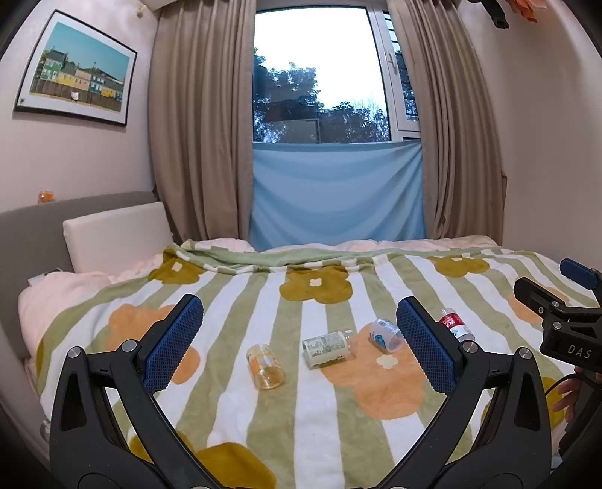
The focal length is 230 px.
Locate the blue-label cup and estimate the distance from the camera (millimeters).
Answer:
(384, 336), 437 millimeters

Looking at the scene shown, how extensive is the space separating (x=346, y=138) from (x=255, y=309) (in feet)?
3.59

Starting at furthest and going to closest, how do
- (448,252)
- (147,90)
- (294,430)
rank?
(147,90) > (448,252) > (294,430)

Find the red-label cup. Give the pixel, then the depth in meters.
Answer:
[456, 326], 0.388 meters

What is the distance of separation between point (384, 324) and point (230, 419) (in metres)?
0.37

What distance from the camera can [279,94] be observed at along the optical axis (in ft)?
4.03

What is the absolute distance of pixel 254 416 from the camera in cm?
28.5

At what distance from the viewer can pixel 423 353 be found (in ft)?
0.25

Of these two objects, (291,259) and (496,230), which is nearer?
(291,259)

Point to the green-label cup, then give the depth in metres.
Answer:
(327, 348), 0.414 metres

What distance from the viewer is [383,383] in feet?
1.13

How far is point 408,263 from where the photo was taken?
2.633 ft

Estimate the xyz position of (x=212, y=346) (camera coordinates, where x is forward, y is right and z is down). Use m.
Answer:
(0.472, -0.207, 0.268)

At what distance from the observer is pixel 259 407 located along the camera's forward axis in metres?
0.31

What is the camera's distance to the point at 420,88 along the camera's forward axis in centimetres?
101.1

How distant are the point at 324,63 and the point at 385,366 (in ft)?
5.12

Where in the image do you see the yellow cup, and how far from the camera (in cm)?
(266,366), 35.7 cm

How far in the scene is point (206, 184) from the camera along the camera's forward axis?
1.09m

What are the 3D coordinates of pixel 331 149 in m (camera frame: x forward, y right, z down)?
(1.274, 0.178, -0.479)

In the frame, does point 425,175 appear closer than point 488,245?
No

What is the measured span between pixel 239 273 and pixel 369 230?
0.84 meters
